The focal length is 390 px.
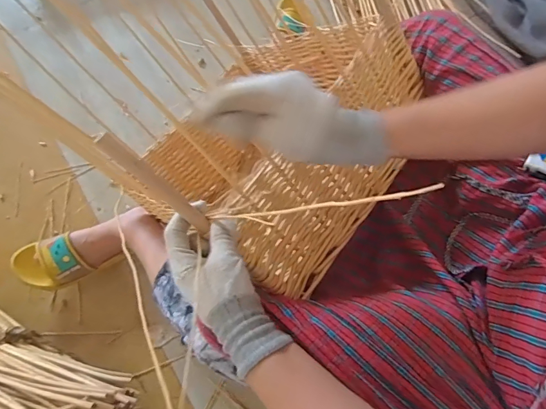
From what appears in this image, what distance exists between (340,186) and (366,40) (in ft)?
0.635

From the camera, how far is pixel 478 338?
40.6 centimetres

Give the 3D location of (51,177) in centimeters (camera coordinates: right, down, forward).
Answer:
(-48.1, -5.8, 89.7)

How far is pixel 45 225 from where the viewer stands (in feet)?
2.834

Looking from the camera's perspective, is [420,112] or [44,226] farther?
[44,226]

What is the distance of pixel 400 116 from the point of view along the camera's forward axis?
0.358m

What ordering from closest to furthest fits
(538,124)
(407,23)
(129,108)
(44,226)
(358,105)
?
(538,124)
(358,105)
(407,23)
(44,226)
(129,108)

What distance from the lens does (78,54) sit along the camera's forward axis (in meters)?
0.951

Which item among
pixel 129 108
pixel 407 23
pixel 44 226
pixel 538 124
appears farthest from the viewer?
pixel 129 108

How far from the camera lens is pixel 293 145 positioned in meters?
0.360

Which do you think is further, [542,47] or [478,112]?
[542,47]

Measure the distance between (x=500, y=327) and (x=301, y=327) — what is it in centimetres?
20.8

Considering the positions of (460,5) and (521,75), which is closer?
(521,75)

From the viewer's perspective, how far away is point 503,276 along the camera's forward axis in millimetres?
408

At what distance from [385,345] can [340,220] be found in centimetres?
18.1

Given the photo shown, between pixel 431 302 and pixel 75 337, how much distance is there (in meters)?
0.656

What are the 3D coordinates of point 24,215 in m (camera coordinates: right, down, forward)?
(-0.524, 0.024, 0.878)

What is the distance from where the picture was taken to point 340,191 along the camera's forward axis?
0.527 m

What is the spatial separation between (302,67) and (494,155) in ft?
1.447

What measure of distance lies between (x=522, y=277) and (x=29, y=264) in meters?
0.798

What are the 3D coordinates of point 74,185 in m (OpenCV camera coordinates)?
(-0.429, -0.041, 0.892)

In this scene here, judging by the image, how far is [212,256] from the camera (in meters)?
0.382

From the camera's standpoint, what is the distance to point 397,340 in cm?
41.9
